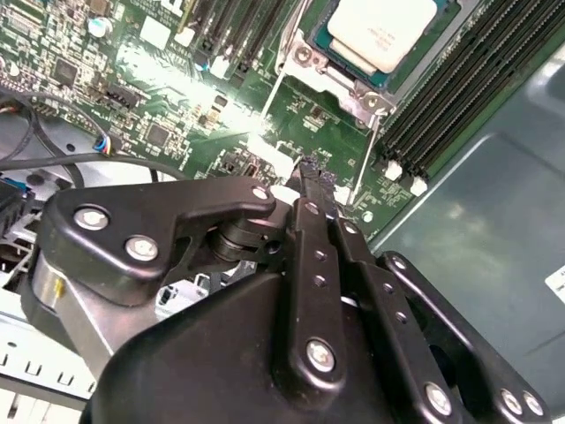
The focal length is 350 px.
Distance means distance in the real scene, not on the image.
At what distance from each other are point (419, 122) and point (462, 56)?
3.9cm

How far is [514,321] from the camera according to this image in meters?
0.14

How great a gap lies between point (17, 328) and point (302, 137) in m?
0.19

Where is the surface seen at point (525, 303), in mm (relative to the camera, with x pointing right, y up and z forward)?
(99, -38, 141)

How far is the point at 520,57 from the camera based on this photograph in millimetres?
186

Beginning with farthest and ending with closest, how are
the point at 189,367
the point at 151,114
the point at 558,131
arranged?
the point at 151,114
the point at 558,131
the point at 189,367

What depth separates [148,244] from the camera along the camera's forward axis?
7.2 centimetres

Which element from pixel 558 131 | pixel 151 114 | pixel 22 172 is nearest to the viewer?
pixel 558 131

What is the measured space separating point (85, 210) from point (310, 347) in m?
0.05

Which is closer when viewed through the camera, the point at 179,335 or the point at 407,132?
the point at 179,335

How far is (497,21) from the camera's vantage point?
0.18m

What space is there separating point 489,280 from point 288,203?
0.10 metres

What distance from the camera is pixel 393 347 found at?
74 millimetres

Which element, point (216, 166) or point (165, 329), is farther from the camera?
point (216, 166)

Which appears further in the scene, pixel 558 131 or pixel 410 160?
pixel 410 160

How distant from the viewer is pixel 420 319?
4.18 inches

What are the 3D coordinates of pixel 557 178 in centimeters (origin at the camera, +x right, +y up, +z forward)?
(12.3, 1.4, 15.5)

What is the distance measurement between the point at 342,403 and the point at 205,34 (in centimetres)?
17.5

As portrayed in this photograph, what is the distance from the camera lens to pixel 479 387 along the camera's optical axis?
0.277 ft

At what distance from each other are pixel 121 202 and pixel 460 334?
0.314 ft

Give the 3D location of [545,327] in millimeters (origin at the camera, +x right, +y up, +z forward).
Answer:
(99, -44, 130)

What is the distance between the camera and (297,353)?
6.0cm

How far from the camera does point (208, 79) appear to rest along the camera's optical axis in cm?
19.6
